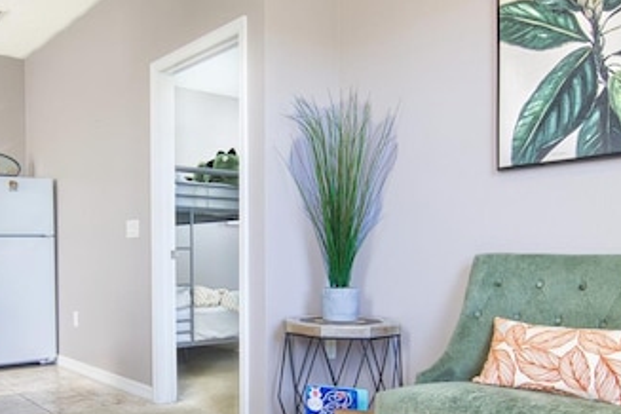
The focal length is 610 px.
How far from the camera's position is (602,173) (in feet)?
8.12

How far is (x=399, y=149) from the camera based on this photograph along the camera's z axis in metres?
3.08

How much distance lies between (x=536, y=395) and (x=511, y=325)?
0.36 m

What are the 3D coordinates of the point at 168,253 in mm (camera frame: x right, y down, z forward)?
(-883, 287, 3672)

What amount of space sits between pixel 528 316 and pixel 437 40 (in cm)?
131

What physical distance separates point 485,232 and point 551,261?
337 mm

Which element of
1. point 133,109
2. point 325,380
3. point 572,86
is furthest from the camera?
point 133,109

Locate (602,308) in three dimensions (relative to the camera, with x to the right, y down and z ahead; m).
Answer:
(1.02, 0.37, 2.33)

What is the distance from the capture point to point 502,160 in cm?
272

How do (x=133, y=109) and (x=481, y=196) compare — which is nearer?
(x=481, y=196)

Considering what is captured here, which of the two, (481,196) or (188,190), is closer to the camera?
(481,196)

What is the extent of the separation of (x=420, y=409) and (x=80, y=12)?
13.1ft

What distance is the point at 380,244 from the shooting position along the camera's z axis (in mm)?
3113

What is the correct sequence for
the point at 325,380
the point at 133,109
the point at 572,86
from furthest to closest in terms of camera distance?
the point at 133,109, the point at 325,380, the point at 572,86

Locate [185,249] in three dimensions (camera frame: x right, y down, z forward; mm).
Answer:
(-974, 331, 4617)

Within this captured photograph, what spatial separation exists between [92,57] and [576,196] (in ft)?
11.5

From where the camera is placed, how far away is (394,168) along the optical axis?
3.10 metres

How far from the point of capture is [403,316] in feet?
9.84

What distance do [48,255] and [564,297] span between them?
4044 millimetres

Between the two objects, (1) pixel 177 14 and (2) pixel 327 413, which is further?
(1) pixel 177 14

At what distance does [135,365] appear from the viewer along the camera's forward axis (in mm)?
3922

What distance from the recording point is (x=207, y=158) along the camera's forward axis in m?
5.98

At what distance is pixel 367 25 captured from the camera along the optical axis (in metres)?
3.27
